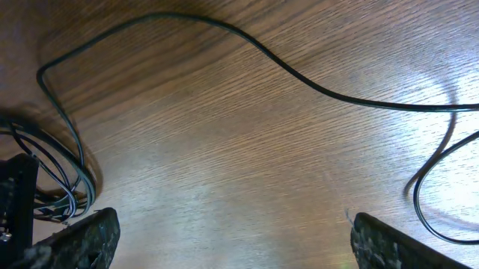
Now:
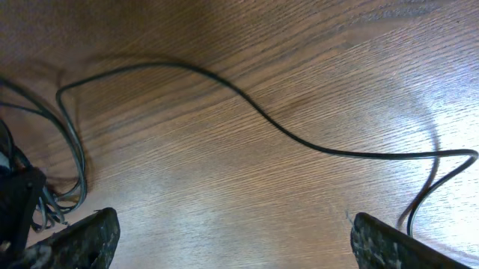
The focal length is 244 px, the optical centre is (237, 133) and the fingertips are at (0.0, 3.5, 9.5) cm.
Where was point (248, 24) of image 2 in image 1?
out of view
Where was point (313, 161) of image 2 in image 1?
[305, 127]
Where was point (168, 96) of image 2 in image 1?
[149, 61]
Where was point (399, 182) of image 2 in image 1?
[395, 146]
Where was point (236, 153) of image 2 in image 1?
[225, 122]
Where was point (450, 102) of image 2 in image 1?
[452, 56]
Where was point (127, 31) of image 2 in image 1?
out of view
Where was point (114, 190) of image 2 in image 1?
[101, 167]
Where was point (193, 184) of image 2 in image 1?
[181, 157]
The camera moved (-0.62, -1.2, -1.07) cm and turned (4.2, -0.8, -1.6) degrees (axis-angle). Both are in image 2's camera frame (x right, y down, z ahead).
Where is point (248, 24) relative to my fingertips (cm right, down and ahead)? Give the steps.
Same point in image 1: out of view, so can't triangulate
Estimated depth: about 16.3 cm
Right of the camera = (x - centre x) * depth / focal length = (248 - 237) * 16.3 / 244 = 0.7 cm
Down from the camera = (y - centre y) * depth / focal length = (24 - 133) * 16.3 / 244 = -7.3 cm
Offset = (right, down, depth) - fingertips = (0.7, -7.3, 16.3) - (0.0, 3.5, 9.5) = (0.7, -10.8, 6.8) cm
Is that point where the fingertips would close? no
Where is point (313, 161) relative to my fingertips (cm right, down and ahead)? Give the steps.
Same point in image 1: (305, 127)
Lens distortion: small
Without the rotation = (305, 127) rotated by (-4.2, 0.8, 1.6) degrees = (309, 147)
Shift in y = 147 - 161 = -14 px
Pixels from centre = 147 - 133 = 14 px
Depth = (focal length * move down - pixels from centre * move ahead) / shift = (244 * (-1.2) - 14 * (-1.07)) / (-14) = (-292.8 - (-14.98)) / (-14) = -277.82 / (-14) = 19.8 cm
Right of the camera = (x - centre x) * depth / focal length = (313 - 237) * 19.8 / 244 = 6.2 cm
Down from the camera = (y - centre y) * depth / focal length = (161 - 133) * 19.8 / 244 = 2.3 cm
Offset = (right, down, depth) - fingertips = (6.2, 2.3, 19.8) - (0.0, 3.5, 9.5) = (6.2, -1.2, 10.3) cm
Is that point where the fingertips would close? no
